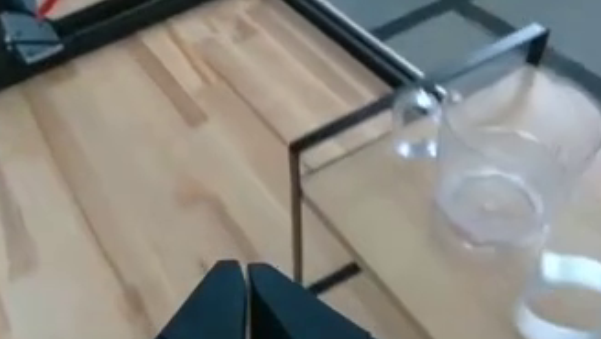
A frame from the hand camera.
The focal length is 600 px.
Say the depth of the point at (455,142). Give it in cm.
41.0

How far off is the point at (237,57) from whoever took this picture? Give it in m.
0.716

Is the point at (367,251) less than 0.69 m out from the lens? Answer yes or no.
Yes

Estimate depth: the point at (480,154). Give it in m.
0.404

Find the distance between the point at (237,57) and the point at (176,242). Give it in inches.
10.7

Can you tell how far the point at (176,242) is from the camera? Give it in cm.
53.9

